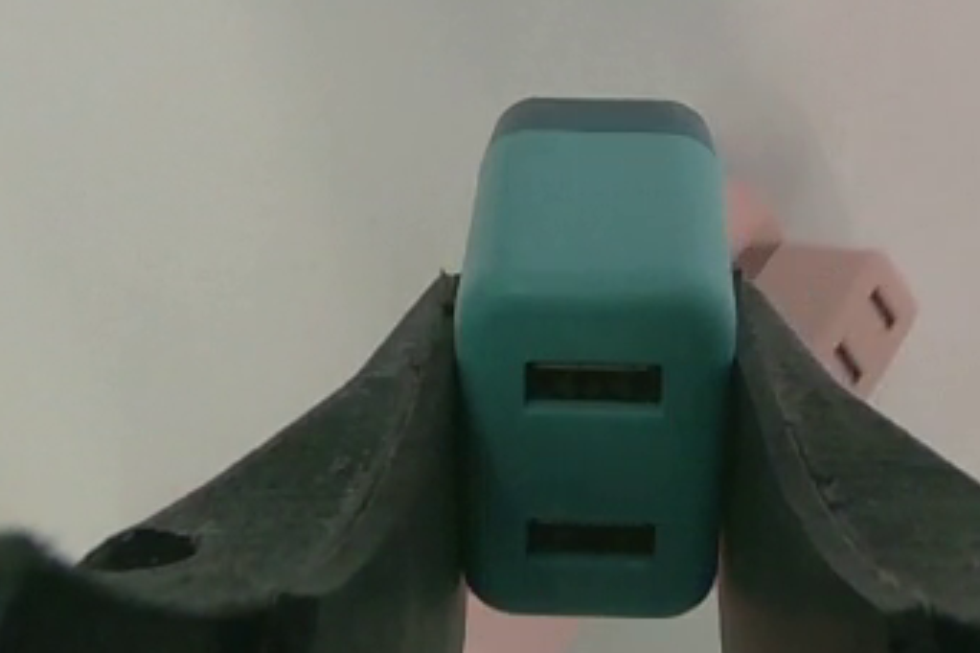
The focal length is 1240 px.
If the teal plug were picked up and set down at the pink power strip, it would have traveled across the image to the right.
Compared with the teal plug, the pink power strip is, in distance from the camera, farther.
